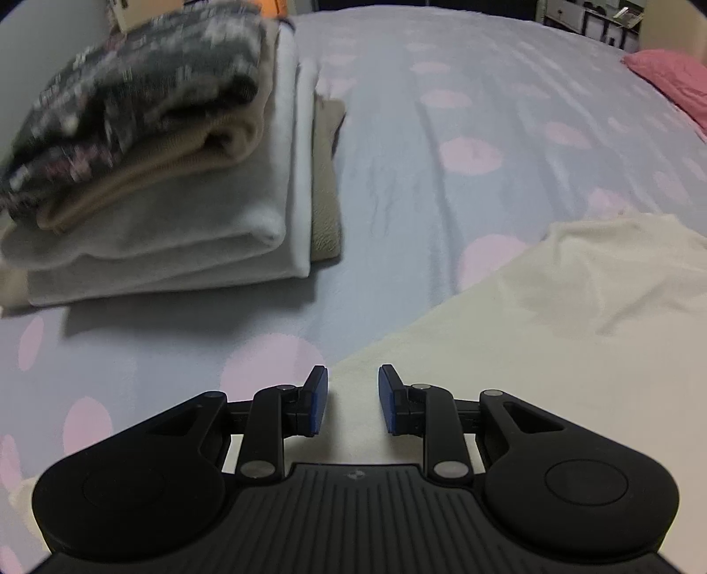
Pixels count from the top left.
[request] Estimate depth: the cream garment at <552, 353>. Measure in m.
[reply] about 0.193 meters
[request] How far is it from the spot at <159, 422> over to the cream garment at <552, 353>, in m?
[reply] about 0.221 meters
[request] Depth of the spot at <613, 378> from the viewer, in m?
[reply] about 0.173 meters
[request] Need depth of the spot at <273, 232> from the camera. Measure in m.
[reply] about 0.172 meters
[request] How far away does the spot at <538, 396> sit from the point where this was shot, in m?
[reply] about 0.179 meters
